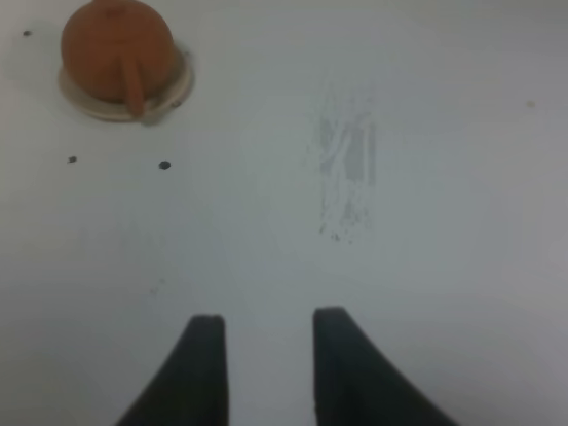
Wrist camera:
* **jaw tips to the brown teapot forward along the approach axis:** 37.1 cm
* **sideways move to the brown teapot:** Left: 8.2 cm
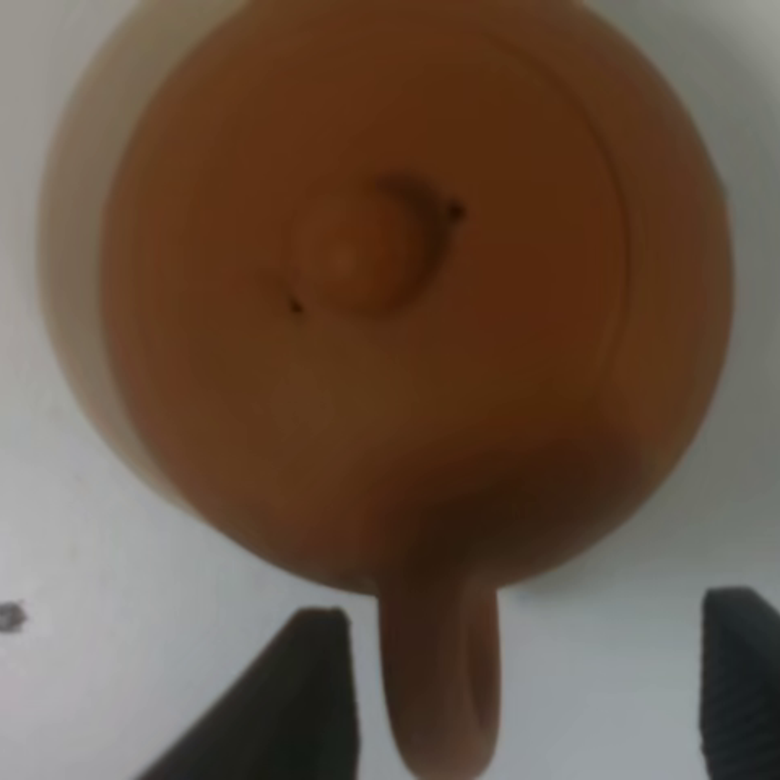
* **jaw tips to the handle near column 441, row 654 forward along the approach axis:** 0.9 cm
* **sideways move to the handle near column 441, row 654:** Left: 0.8 cm
